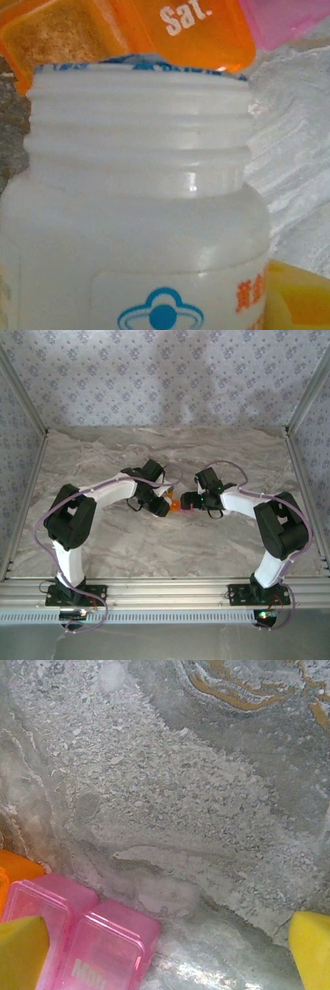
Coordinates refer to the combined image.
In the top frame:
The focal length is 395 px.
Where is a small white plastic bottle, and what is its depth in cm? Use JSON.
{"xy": [136, 215], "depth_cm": 5.2}
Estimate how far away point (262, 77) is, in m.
0.130
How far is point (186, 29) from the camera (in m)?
0.095
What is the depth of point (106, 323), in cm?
5.1
